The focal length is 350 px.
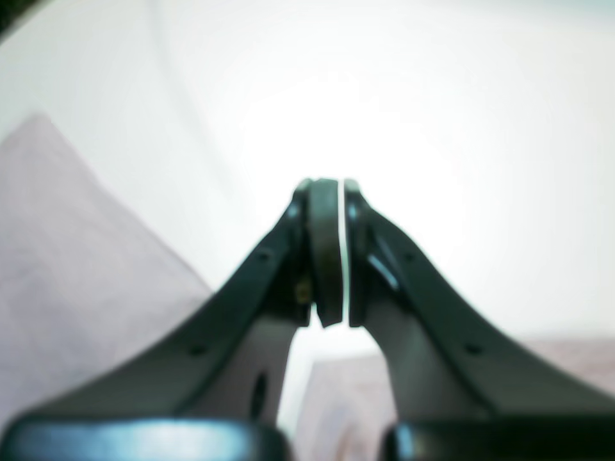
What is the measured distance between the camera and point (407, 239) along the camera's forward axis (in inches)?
3.49

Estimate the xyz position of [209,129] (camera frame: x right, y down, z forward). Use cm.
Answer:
(-7.6, -8.0, 28.7)

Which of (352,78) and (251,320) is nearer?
(251,320)

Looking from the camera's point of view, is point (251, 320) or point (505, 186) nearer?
point (251, 320)

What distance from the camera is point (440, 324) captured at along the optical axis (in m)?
0.062

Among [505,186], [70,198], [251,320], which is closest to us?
[251,320]

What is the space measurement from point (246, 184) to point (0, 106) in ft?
0.964

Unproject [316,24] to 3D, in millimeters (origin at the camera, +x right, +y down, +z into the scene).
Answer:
(9, -190, 323)

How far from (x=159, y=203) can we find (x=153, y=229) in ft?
0.068

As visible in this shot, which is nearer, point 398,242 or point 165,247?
point 398,242

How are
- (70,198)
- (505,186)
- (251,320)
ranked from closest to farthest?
(251,320) → (505,186) → (70,198)

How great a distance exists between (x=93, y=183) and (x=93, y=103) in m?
0.099

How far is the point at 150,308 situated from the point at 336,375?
12.2cm

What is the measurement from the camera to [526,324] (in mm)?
168

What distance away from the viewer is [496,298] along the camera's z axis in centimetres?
17.8

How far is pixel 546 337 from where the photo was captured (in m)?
0.164

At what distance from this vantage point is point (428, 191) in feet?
0.716

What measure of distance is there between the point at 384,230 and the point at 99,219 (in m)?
0.244

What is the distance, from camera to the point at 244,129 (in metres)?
0.279

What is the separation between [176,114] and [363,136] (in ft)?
0.532

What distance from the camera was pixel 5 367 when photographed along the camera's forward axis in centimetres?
22.8

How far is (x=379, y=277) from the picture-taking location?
0.085m

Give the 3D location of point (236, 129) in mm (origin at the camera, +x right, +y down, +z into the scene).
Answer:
(-54, -80, 282)
